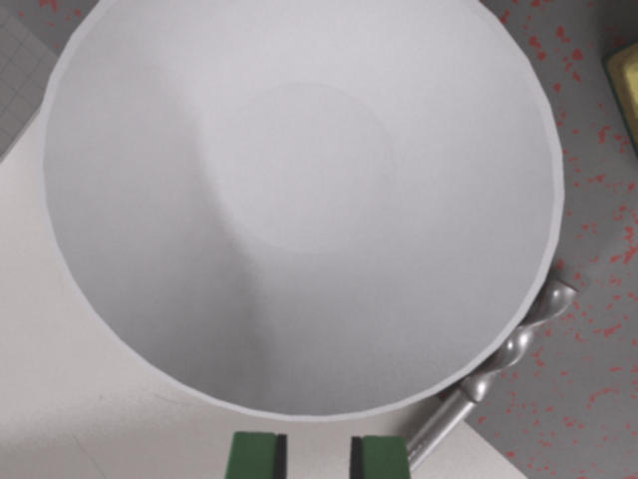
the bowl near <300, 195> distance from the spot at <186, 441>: 6.4 inches
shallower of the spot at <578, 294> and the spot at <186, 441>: The spot at <578, 294>
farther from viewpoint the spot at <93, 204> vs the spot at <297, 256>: The spot at <297, 256>
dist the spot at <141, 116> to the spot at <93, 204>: 1.5 inches
